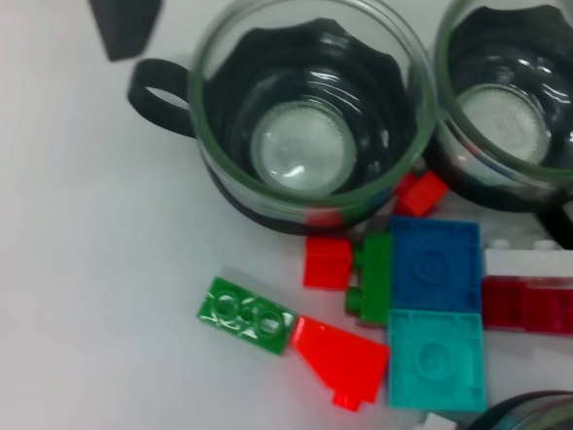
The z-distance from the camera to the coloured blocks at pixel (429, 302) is 8.1 in.
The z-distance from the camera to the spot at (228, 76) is 8.0 in.
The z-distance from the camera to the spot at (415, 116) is 7.6 in.
